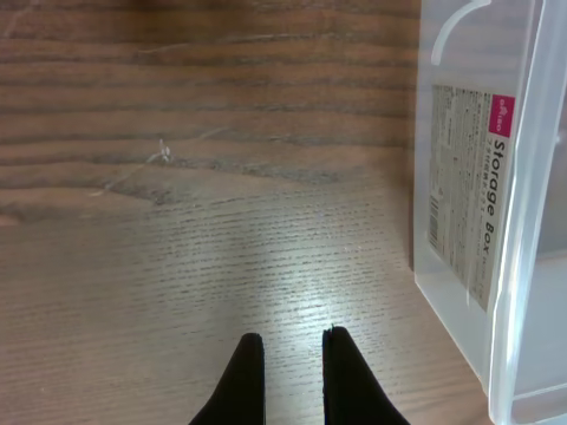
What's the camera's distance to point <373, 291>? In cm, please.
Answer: ~23.1 cm
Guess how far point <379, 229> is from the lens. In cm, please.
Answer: ~21.6 cm
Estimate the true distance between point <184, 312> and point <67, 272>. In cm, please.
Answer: ~6.2 cm
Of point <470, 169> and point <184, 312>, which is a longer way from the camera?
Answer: point <184, 312>
